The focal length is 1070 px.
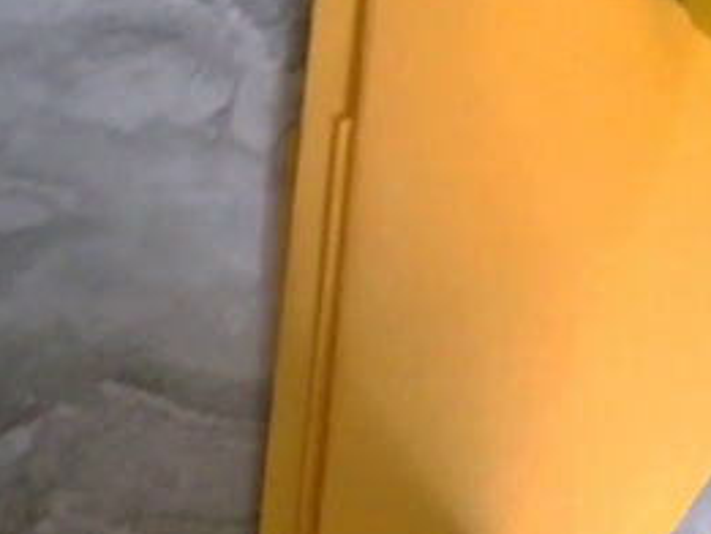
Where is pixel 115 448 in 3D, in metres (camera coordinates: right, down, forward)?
(-0.015, 0.012, 0.071)

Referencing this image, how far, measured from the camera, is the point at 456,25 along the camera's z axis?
0.255ft

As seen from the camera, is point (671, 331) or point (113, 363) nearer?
point (113, 363)

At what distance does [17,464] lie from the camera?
0.222 feet

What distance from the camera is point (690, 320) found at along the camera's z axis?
10.5cm

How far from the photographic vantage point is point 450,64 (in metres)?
0.08

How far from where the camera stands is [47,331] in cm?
6.6

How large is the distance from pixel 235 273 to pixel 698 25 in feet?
0.14

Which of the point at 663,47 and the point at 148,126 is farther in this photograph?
the point at 663,47

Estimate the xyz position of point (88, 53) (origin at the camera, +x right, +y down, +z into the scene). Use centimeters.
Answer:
(-1.5, -1.2, 6.4)

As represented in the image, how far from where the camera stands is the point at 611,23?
8.7cm

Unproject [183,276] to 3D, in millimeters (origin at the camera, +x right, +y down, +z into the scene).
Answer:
(-11, 1, 71)

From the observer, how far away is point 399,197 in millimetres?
79

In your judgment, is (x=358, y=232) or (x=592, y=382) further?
(x=592, y=382)

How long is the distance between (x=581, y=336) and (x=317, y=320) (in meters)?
0.03

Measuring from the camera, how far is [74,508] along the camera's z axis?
71mm

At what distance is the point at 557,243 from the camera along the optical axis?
3.54 inches

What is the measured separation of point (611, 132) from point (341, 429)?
0.112ft

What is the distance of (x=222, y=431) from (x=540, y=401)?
1.25 inches
